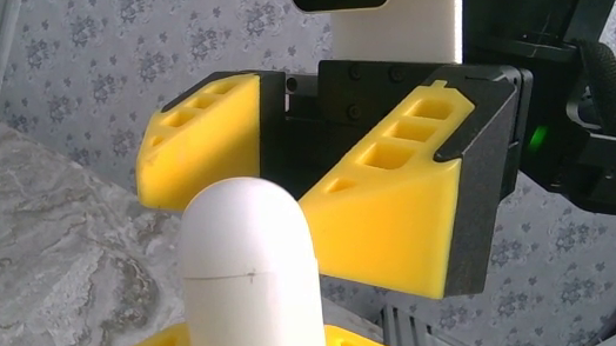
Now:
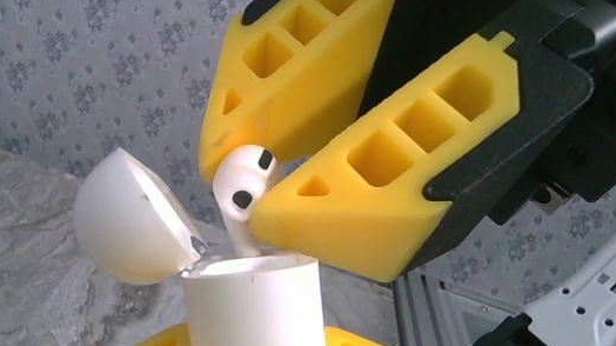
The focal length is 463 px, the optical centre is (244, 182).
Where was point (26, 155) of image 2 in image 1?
[33, 136]
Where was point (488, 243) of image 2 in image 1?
[481, 296]
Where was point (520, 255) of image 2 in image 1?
[509, 312]
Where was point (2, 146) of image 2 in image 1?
[9, 122]
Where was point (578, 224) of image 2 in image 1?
[570, 290]
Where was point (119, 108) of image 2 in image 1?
[137, 104]
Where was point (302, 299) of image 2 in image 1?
on the gripper
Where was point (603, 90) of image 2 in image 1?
moved
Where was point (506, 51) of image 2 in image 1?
moved
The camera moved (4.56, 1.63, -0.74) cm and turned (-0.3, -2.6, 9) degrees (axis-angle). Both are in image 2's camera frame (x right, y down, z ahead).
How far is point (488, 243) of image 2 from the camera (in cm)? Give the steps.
Same point in image 1: (481, 296)
Lens distortion: small
Without the rotation = (481, 296) rotated by (0.3, 2.6, -9) degrees = (523, 255)
Parallax in x = 523 − 488 = 35 px
Pixels from centre = 523 − 244 = 279 px
Depth = (focal length × move right − pixels from centre × move ahead) / parallax = (463 × 4.56 − 279 × (-0.74)) / 35 = (2111.28 − (-206.46)) / 35 = 2317.74 / 35 = 66.2 cm
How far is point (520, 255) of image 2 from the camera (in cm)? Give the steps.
Same point in image 1: (509, 312)
Lens distortion: small
Without the rotation = (509, 312) rotated by (0.3, 2.6, -9) degrees = (555, 267)
Parallax in x = 555 − 520 = 35 px
Pixels from centre = 555 − 244 = 311 px
Depth = (focal length × move right − pixels from centre × move ahead) / parallax = (463 × 4.56 − 311 × (-0.74)) / 35 = (2111.28 − (-230.14)) / 35 = 2341.42 / 35 = 66.9 cm
